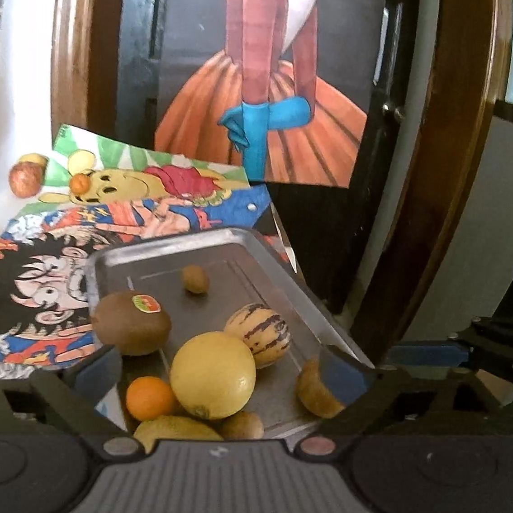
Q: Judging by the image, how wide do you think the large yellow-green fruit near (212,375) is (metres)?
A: It measures about 0.056 m.
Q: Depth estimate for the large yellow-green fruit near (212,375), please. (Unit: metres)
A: It's roughly 0.198 m from the lens.
